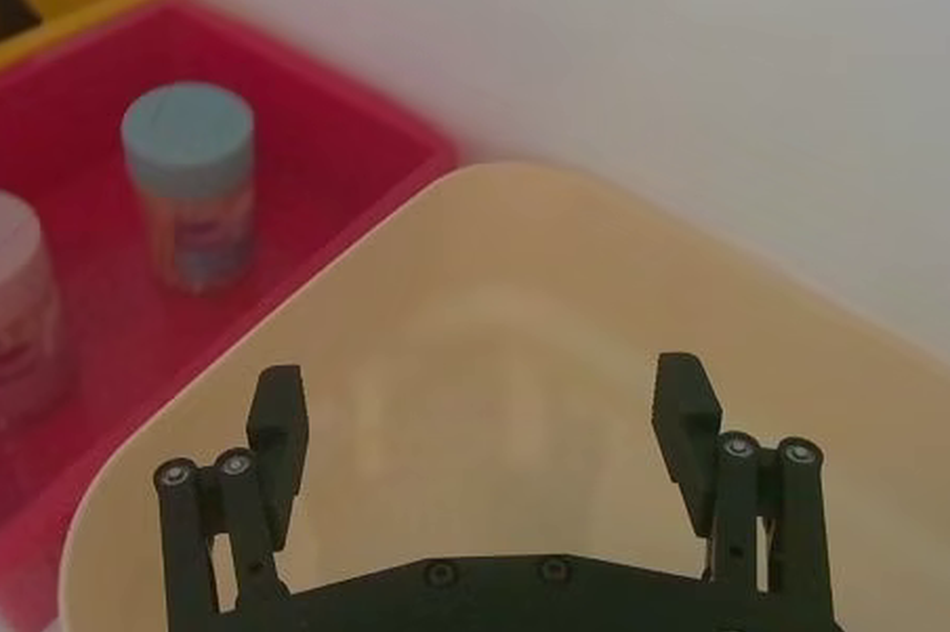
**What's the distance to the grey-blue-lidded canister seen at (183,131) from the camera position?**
31.3 cm or so.

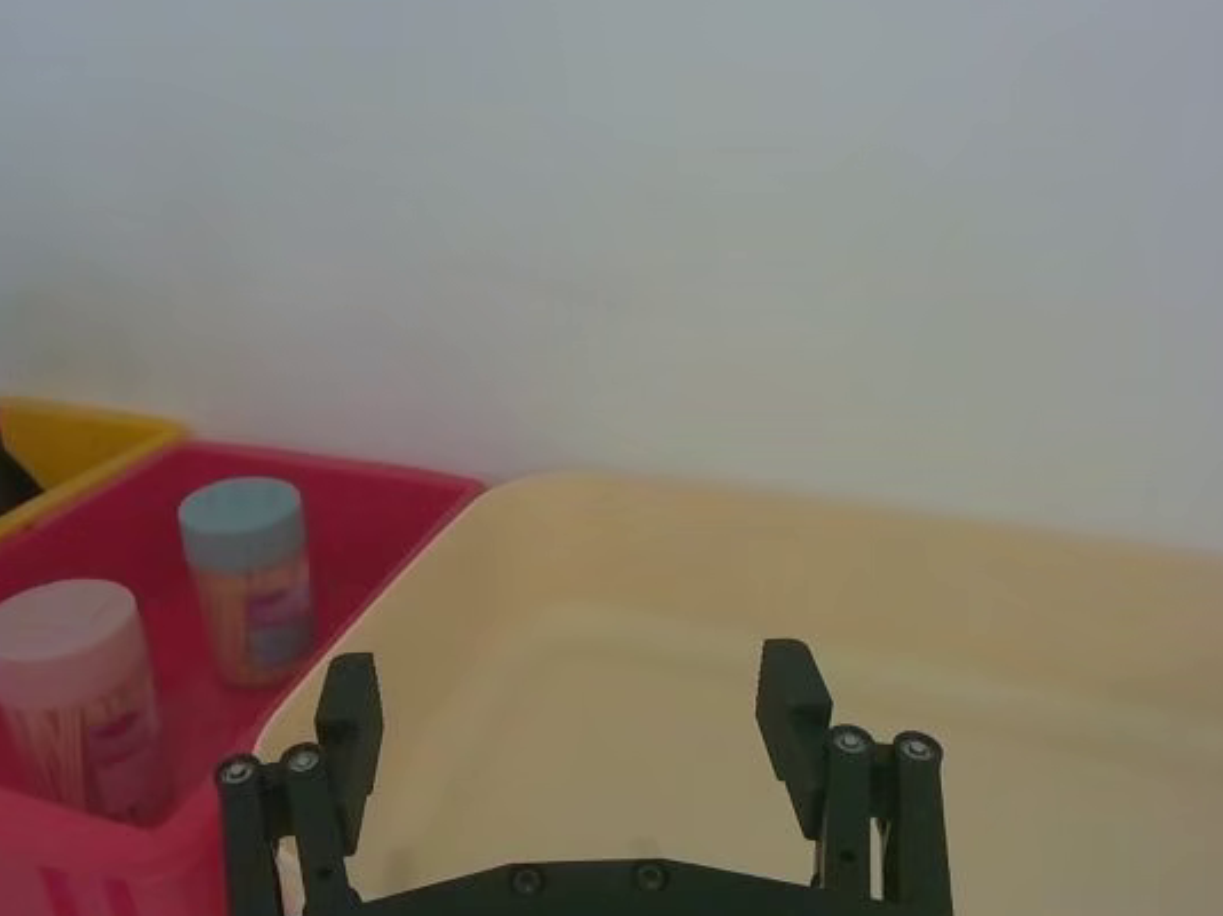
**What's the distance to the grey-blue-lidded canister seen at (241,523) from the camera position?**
35.8 cm or so.

